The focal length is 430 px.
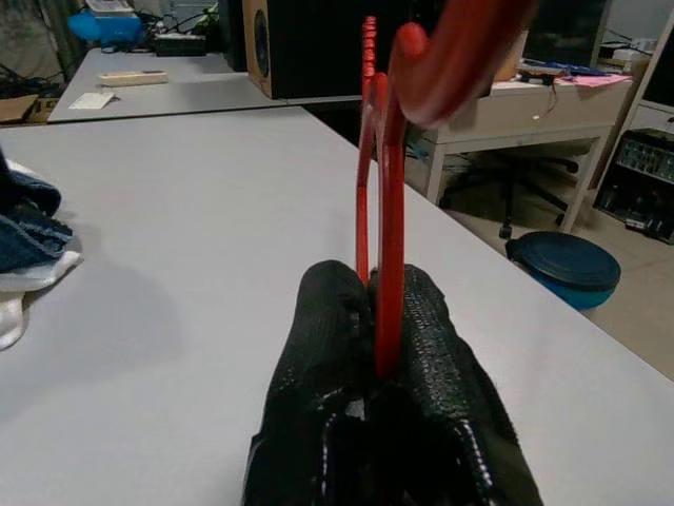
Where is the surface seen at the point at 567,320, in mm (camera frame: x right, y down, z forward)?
(159, 50, 294)

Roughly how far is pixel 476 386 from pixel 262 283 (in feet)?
0.856

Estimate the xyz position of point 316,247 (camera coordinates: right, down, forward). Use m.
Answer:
(-0.016, -0.001, 0.357)

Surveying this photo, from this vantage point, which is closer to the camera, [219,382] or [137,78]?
[219,382]

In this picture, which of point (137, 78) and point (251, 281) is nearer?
point (251, 281)

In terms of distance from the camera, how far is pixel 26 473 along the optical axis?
0.610 feet

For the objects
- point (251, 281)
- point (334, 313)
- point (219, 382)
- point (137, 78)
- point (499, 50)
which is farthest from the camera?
point (137, 78)

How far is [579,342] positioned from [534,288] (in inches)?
2.31

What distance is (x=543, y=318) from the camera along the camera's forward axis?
0.962 feet

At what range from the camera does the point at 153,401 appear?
0.219 m

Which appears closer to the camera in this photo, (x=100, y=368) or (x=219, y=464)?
(x=219, y=464)

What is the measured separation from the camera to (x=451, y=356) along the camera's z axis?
6.1 centimetres

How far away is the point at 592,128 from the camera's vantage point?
1.051 metres

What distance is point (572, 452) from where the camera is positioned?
207 mm

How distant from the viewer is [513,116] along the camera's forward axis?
948 mm

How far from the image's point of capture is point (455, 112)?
52 mm

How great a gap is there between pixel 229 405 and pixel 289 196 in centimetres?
25.5

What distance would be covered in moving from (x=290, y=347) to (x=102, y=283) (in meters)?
0.289

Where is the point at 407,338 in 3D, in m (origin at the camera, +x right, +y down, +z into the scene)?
(0.011, 0.013, 0.064)

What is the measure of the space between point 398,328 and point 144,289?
277 millimetres

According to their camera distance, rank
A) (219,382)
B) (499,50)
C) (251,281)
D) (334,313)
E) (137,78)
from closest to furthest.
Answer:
(499,50) < (334,313) < (219,382) < (251,281) < (137,78)

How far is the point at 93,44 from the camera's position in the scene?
1.247m

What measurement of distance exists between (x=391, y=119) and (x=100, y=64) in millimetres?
1188
